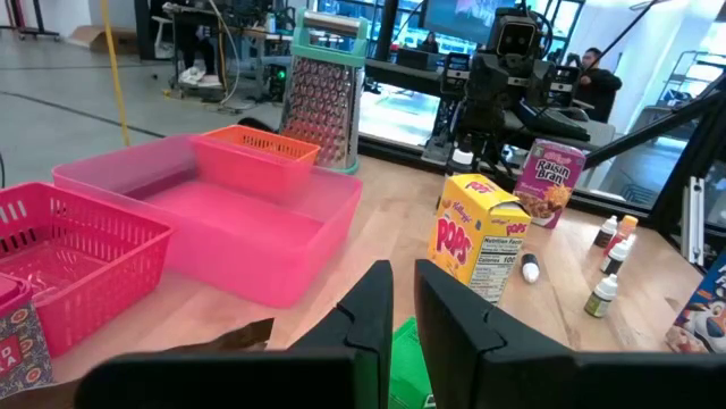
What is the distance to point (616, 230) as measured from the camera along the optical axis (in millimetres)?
533

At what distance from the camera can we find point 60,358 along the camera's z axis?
0.235m

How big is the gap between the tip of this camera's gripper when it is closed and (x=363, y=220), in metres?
0.376

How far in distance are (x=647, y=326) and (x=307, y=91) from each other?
0.545m

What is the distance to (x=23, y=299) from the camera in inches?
7.21

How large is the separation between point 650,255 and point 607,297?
25.5cm

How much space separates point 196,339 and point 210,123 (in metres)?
3.533

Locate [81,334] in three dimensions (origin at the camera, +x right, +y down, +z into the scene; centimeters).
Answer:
(-19.3, 8.5, 24.6)

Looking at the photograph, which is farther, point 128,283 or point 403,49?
point 403,49

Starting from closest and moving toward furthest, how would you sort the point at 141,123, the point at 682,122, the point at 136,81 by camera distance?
the point at 682,122 < the point at 141,123 < the point at 136,81

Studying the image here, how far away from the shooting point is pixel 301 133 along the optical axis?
618mm

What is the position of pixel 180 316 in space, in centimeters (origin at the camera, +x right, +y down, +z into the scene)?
(-14.4, 8.4, 28.4)

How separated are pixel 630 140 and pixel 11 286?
2.484ft

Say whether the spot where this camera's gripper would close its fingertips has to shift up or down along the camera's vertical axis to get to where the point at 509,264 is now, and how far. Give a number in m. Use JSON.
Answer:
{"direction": "down", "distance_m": 0.025}

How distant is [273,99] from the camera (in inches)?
169.43

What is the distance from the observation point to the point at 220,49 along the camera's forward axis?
393.3cm

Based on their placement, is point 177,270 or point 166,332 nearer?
point 166,332

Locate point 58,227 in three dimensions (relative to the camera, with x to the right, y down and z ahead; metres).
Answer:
(-0.280, 0.018, 0.330)

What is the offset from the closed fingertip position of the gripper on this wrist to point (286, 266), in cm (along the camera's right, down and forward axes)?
(-7.3, 2.7, 18.0)

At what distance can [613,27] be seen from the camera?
3503 millimetres

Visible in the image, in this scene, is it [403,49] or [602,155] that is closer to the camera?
[602,155]

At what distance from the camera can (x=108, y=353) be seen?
24.3cm

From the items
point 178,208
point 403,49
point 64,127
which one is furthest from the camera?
point 64,127

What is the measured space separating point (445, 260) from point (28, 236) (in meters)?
0.369

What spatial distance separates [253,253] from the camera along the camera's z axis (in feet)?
0.963

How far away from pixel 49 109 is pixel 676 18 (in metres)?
5.424

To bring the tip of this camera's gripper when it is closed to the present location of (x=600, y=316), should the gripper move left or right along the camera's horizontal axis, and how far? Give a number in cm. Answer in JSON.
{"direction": "right", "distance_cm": 23.3}
